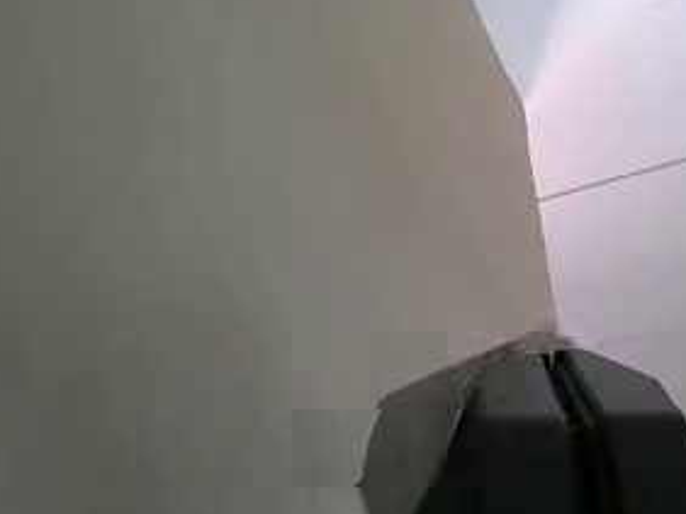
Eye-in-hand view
Given the surface at [597, 20] and the surface at [516, 505], the farther one from the lens is the surface at [597, 20].
The depth of the surface at [482, 510] is 0.07 m.
The distance from the camera to the surface at [553, 69] is 0.79 m.
The Euclidean distance from the surface at [482, 510] to the surface at [553, 69] measures 0.76 m.
The straight-line distance between the surface at [597, 20] and the surface at [516, 505] is 0.74 m.
